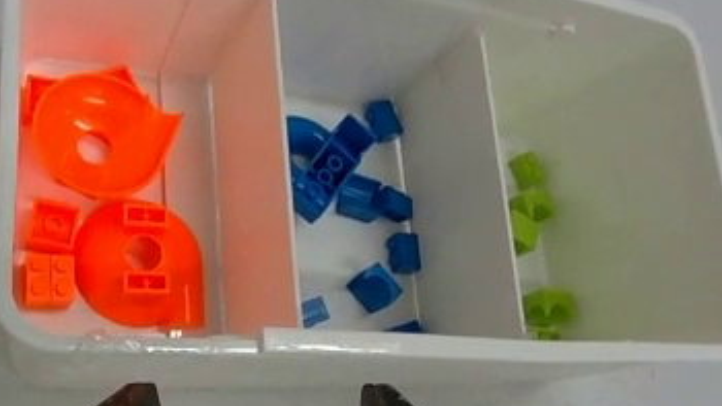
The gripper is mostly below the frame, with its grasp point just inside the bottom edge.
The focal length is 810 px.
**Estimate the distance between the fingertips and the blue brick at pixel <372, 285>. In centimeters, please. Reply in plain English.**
The separation between the fingertips and the blue brick at pixel <372, 285> measures 17.7 cm.

